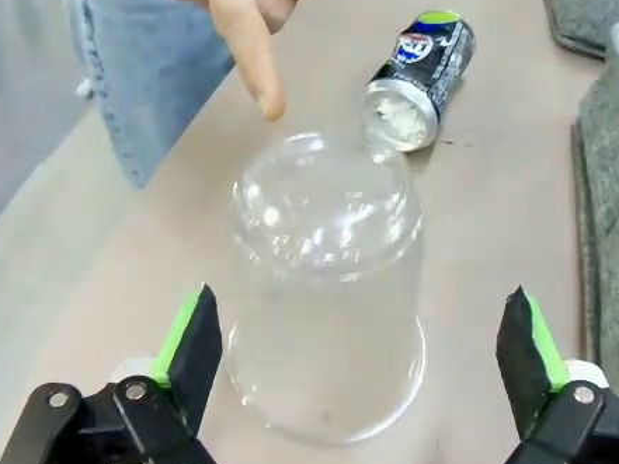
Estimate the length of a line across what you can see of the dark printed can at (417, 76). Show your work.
True size ≈ 4.8 cm
Edge pixels: (387, 63), (451, 92)
Apparent size = √((451 - 387)² + (92 - 63)²) = 70 px
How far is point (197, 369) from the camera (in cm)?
12.5
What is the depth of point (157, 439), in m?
0.089
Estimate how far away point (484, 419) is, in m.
0.218
